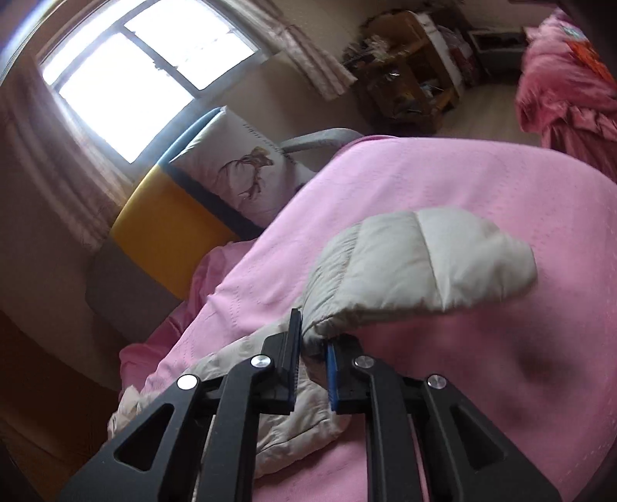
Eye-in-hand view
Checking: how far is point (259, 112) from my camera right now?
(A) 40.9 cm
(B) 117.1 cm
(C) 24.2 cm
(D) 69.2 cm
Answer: (B)
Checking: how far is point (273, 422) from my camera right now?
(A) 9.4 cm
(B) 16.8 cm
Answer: (B)
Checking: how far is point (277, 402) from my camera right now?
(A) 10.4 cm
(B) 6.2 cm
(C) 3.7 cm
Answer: (B)
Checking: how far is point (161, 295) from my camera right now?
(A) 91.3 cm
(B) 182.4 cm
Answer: (A)
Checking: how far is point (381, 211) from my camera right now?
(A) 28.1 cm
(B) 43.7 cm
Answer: (A)
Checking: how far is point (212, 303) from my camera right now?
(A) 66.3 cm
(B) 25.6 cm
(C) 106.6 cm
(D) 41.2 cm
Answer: (D)
